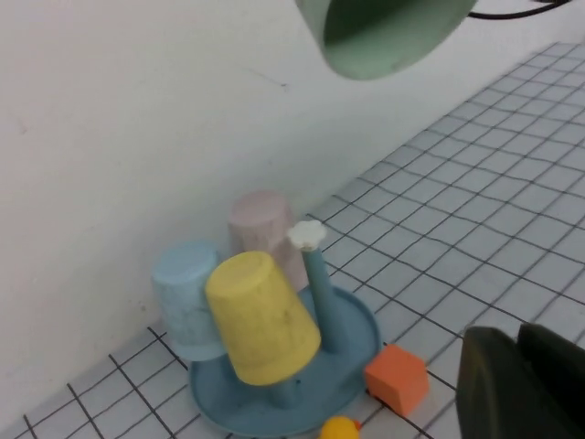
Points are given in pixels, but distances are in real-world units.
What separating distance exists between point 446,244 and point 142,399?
38.1 centimetres

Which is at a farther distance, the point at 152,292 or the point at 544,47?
the point at 544,47

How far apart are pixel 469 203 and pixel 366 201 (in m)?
0.140

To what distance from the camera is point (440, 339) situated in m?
0.540

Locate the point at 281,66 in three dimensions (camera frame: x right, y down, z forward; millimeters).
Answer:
(-15, -194, 684)

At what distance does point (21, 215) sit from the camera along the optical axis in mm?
531

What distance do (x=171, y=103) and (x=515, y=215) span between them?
16.71 inches

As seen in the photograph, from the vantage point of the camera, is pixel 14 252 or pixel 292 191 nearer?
pixel 14 252

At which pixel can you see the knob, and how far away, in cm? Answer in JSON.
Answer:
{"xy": [308, 234], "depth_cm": 50.4}

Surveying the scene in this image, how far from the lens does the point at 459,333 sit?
0.541 m

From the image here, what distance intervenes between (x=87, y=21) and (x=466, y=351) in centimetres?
51.1

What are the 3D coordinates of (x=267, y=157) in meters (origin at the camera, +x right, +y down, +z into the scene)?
(-0.035, -0.085, 0.712)

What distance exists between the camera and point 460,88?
0.957m

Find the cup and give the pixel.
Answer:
(388, 31)

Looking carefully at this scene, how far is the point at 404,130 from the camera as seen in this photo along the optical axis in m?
0.887

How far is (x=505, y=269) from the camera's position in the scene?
60.1cm

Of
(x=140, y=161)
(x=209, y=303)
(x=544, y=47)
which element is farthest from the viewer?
(x=544, y=47)

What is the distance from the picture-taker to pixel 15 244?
536mm

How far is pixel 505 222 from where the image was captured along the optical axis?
67.1 centimetres
